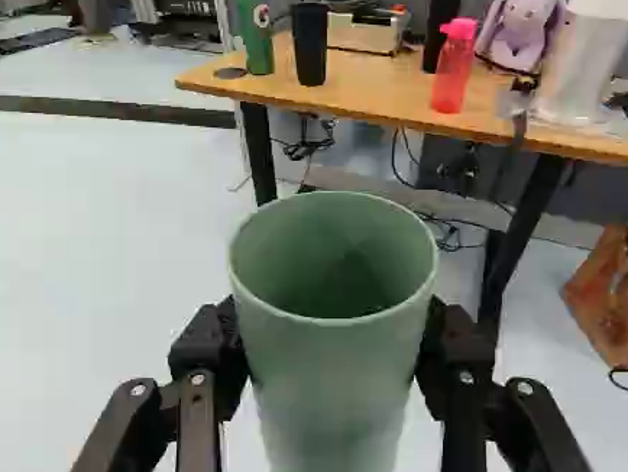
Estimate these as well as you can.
Prompt: The pale floor at (x=47, y=345) closer than the wooden tabletop at (x=423, y=116)? Return a boolean.
Response: false

Prompt: Estimate depth: the purple plush toy at (x=524, y=23). [cm]
Response: 78.4 centimetres

Prompt: What is the depth value of the point at (x=126, y=35)? [cm]
Response: 391.8 centimetres

Prompt: Say whether the point at (x=175, y=122) is located less than 300 centimetres from the camera that shot this. Return a boolean.
Response: true

Prompt: Give the depth of the point at (x=560, y=2) relative to the camera. [cm]
Response: 76.2 centimetres

